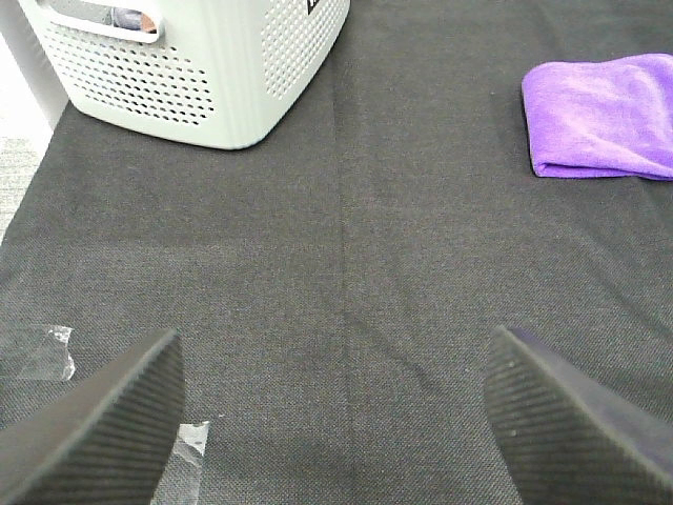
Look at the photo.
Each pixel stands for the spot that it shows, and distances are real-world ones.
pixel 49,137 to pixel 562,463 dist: 638 mm.
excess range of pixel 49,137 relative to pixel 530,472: 494 mm.
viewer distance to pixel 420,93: 595 mm.
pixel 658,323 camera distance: 407 mm.
